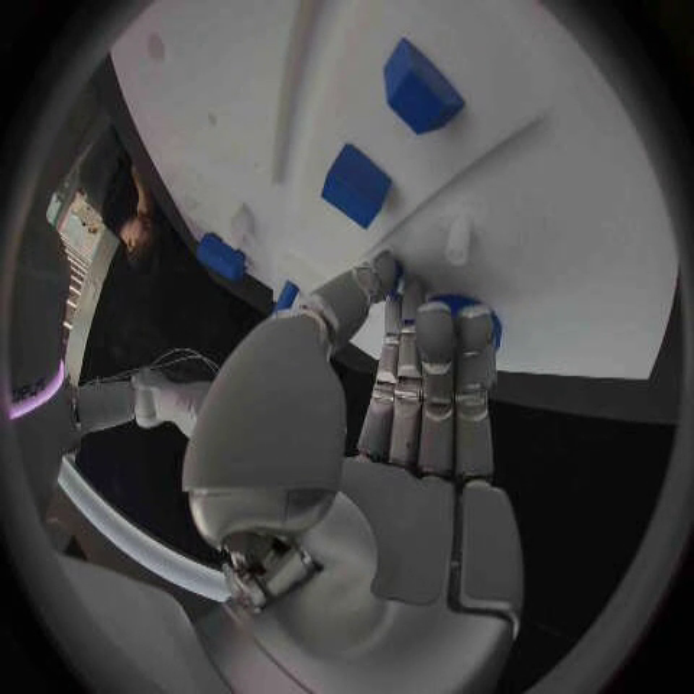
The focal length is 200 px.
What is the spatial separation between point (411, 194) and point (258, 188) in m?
0.103

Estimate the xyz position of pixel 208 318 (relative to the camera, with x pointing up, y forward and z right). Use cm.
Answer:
(12.7, 92.9, -78.8)

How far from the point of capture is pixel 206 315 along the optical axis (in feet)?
3.021

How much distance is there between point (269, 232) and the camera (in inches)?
6.02

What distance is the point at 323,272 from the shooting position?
0.563 feet

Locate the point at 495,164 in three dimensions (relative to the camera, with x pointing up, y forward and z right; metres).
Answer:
(0.051, 0.045, 0.051)

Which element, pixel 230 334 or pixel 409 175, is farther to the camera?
pixel 230 334

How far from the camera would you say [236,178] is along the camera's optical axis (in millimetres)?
103

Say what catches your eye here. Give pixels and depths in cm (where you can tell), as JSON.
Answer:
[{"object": "short white peg", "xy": [459, 239], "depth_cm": 6.9}, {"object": "board", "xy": [579, 217]}]

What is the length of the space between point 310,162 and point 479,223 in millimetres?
82

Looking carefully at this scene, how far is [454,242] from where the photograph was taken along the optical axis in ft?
0.229

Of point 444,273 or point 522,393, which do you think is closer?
point 444,273

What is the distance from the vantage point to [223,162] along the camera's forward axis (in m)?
0.091

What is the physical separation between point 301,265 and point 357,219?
0.116 m

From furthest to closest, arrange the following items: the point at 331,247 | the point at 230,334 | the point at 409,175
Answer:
1. the point at 230,334
2. the point at 331,247
3. the point at 409,175

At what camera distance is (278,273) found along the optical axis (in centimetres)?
22.5

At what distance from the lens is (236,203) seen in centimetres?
12.6

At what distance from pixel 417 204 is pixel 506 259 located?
50 mm
